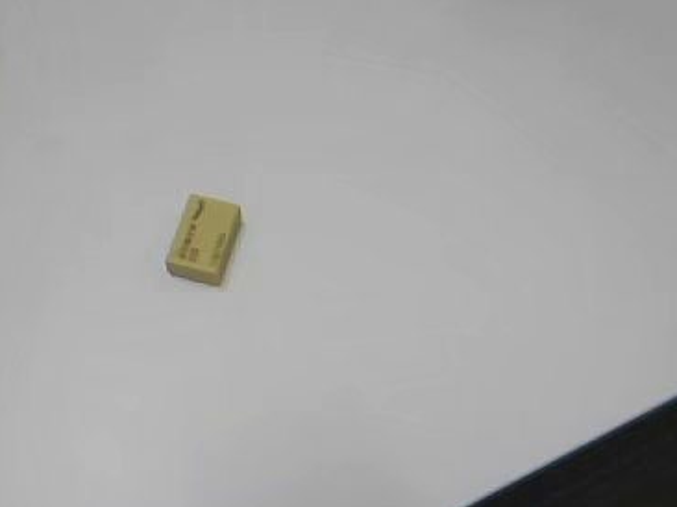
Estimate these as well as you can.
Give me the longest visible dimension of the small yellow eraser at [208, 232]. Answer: 33 mm
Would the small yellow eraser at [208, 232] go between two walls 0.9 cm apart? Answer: nope
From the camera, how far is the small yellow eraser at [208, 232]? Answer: 353 mm
